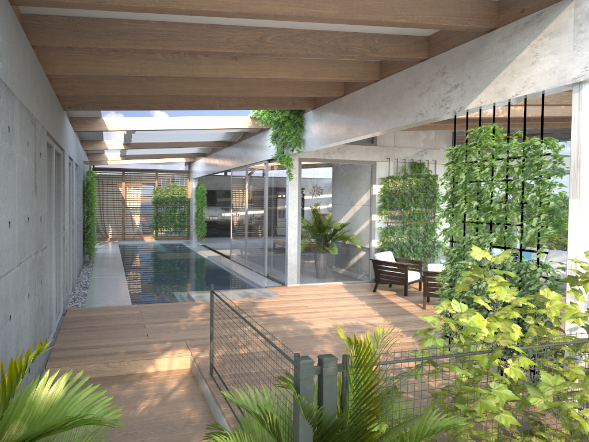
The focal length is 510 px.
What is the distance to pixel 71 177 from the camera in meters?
9.61

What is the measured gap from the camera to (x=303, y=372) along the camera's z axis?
2.64 metres

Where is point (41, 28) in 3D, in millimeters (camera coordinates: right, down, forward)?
(-2254, -1712, 4538)

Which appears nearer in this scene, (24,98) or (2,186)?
(2,186)

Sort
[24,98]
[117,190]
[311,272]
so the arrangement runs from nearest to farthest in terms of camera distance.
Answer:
[24,98], [311,272], [117,190]

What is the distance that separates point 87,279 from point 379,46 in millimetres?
8321

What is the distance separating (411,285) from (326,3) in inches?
302

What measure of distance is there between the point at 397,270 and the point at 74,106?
6.23 m

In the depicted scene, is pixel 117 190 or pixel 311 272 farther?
pixel 117 190

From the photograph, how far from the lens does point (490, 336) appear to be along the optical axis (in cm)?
306

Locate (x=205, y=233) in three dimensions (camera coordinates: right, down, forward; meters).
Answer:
(-3.73, 0.52, 21.28)

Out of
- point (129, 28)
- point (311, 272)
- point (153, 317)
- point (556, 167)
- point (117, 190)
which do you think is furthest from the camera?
point (117, 190)

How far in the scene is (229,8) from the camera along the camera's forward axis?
3.98 meters

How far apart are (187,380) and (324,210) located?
19.6 feet

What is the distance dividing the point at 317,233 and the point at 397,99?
185 inches

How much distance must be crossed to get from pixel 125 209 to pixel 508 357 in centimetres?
1992

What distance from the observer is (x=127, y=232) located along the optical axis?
2280 centimetres

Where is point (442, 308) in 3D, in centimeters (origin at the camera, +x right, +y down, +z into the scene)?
(86, 51, 296)

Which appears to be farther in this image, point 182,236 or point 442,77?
point 182,236

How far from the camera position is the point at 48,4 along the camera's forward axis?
3.62m

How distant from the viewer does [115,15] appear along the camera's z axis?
467 centimetres

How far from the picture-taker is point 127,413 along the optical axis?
4.57 metres

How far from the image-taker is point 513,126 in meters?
11.7
